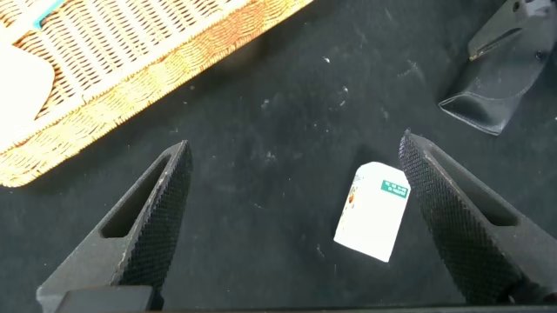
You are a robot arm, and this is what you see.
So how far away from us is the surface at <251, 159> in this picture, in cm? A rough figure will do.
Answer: approx. 28 cm
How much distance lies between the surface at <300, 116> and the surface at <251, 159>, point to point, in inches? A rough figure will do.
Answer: approx. 3 in
